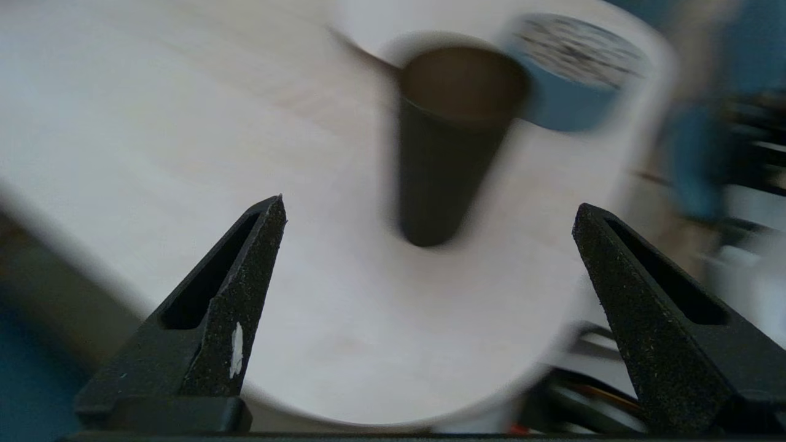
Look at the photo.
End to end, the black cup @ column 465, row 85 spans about 10.8 cm.
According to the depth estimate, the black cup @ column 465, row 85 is 23.7 cm from the camera.
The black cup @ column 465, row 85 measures 5.7 cm across.
